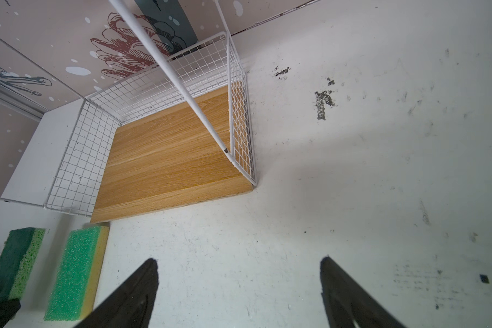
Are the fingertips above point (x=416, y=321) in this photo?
Yes.
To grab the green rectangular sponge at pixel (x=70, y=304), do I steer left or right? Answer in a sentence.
In the photo, the green rectangular sponge at pixel (x=70, y=304) is found to the left of the gripper.
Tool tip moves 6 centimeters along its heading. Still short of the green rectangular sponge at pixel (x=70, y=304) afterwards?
yes
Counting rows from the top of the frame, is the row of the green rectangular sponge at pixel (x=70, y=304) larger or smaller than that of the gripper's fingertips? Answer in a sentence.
The row number is larger for the green rectangular sponge at pixel (x=70, y=304).
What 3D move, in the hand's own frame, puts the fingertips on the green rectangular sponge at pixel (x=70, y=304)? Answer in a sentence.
The TCP reaches the green rectangular sponge at pixel (x=70, y=304) after a tool-frame translation of 23.5 centimeters to the left, 19.8 centimeters down and 8.7 centimeters forward.
